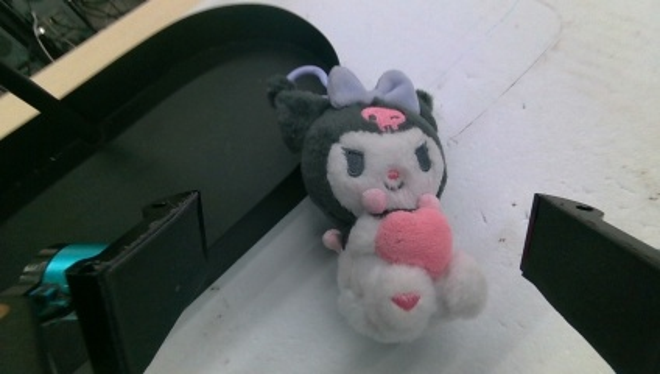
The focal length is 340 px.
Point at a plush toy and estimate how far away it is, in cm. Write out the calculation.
Position in the image: (360, 133)
Opposite edges: (340, 67), (427, 329)
Apparent size = √((427 − 340)² + (329 − 67)²) = 276 px
Physical size ≈ 11.6 cm
Distance = focal length × physical size / apparent size = 340 × 11.6 / 276 = 14.3 cm
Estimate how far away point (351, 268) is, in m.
0.130
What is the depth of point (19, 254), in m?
0.202
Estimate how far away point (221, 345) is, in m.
0.163
